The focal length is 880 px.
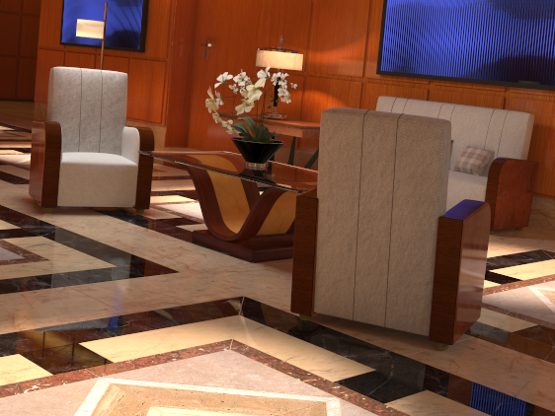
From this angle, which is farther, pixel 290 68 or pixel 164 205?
pixel 290 68

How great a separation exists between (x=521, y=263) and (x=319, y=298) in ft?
7.38

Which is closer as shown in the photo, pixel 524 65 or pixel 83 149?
pixel 83 149

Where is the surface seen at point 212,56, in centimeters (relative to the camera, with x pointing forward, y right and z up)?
(1058, -79, 184)

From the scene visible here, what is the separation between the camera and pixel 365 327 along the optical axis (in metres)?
3.90

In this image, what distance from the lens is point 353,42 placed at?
332 inches

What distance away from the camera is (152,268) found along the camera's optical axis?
464 centimetres

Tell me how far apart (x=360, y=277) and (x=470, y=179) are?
326cm

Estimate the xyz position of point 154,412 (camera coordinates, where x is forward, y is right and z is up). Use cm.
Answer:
(280, -38, -63)

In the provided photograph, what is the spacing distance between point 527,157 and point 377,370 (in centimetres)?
424

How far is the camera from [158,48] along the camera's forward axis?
423 inches

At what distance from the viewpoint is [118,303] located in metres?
3.96

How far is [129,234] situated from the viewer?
545 centimetres

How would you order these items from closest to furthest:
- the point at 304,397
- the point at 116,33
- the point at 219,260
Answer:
the point at 304,397, the point at 219,260, the point at 116,33

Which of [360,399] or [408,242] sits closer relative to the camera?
[360,399]

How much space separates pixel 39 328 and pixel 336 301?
4.00ft

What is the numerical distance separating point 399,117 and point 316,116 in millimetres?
5377

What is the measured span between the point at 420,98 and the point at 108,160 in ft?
10.4

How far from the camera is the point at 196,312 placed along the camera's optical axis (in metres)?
3.92

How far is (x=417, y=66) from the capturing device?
25.7 ft

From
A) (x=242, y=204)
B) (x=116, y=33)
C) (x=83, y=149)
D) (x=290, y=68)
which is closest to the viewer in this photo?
(x=242, y=204)

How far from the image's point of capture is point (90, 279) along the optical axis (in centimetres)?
432

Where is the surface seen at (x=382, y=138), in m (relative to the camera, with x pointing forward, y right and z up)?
(3.53, 0.43, 0.28)
